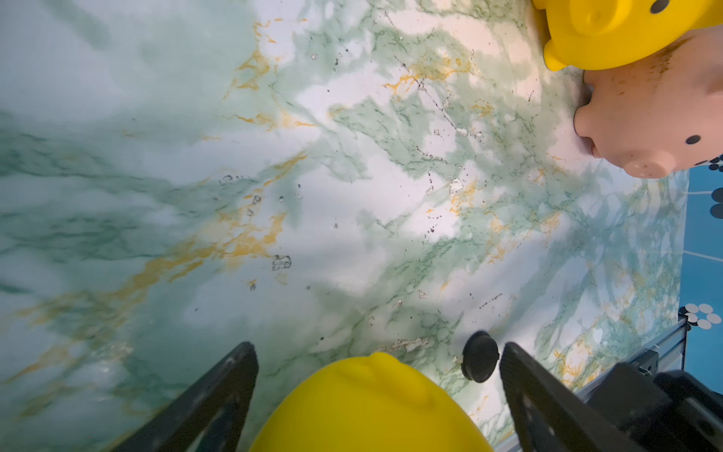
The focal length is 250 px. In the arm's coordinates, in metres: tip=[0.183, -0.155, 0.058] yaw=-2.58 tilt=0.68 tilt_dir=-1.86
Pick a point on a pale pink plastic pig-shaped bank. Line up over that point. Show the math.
Pale pink plastic pig-shaped bank: at (651, 118)
Spot straight below the gripper: (327, 310)
Gap right in the image ~ 0.247 m
Gap up in the image ~ 0.115 m
Image right, in the arm's axes = (cos(yaw), sin(yaw)) = (cos(-2.58), sin(-2.58)) = (-0.846, -0.533)
Image up, in the arm's axes = (-sin(yaw), cos(yaw)) = (0.533, -0.846)
Move = gap right * image right + gap up * image up = 0.247 * (-0.846, -0.533) + 0.115 * (0.533, -0.846) = (-0.148, -0.229) m
New position = tip + move = (0.183, -0.155) + (-0.148, -0.229) = (0.035, -0.384) m
Distance to move = sqrt((-0.148)**2 + (-0.229)**2) = 0.273 m
Already lined up (within 0.02 m)? 0.273 >= 0.02, so no
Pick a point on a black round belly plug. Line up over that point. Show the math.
Black round belly plug: at (480, 353)
Spot straight below the gripper: (327, 310)
Gap right in the image ~ 0.120 m
Gap up in the image ~ -0.055 m
Image right, in the arm's axes = (cos(yaw), sin(yaw)) = (cos(-2.58), sin(-2.58)) = (-0.846, -0.533)
Image up, in the arm's axes = (-sin(yaw), cos(yaw)) = (0.533, -0.846)
Move = gap right * image right + gap up * image up = 0.120 * (-0.846, -0.533) + (-0.055) * (0.533, -0.846) = (-0.131, -0.017) m
New position = tip + move = (0.183, -0.155) + (-0.131, -0.017) = (0.052, -0.172) m
Distance to move = sqrt((-0.131)**2 + (-0.017)**2) = 0.132 m
Already lined up (within 0.02 m)? 0.132 >= 0.02, so no
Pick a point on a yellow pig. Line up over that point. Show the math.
Yellow pig: at (606, 33)
Spot straight below the gripper: (327, 310)
Gap right in the image ~ 0.176 m
Gap up in the image ~ 0.159 m
Image right, in the arm's axes = (cos(yaw), sin(yaw)) = (cos(-2.58), sin(-2.58)) = (-0.846, -0.533)
Image up, in the arm's axes = (-sin(yaw), cos(yaw)) = (0.533, -0.846)
Move = gap right * image right + gap up * image up = 0.176 * (-0.846, -0.533) + 0.159 * (0.533, -0.846) = (-0.064, -0.228) m
New position = tip + move = (0.183, -0.155) + (-0.064, -0.228) = (0.119, -0.383) m
Distance to move = sqrt((-0.064)**2 + (-0.228)**2) = 0.237 m
Already lined up (within 0.02 m)? 0.237 >= 0.02, so no
